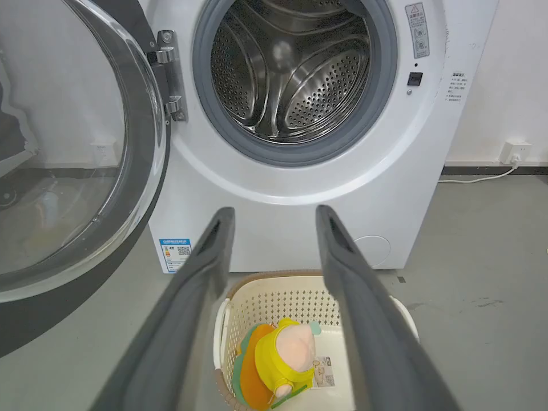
Comparing the point at <122, 282> with the point at <75, 377>, the object at greater depth is the point at <122, 282>.
The distance between the camera and the point at <25, 313> comes out to 30 cm.
In this photo, of the point at <351, 185> and the point at <200, 23>, the more distant one is the point at <351, 185>.
From the lens, the point at <193, 125> is about 50 cm away.
The distance from the point at <200, 23> to the point at <193, 125> is 16 cm.
The depth of the point at <75, 269> is 27 cm.
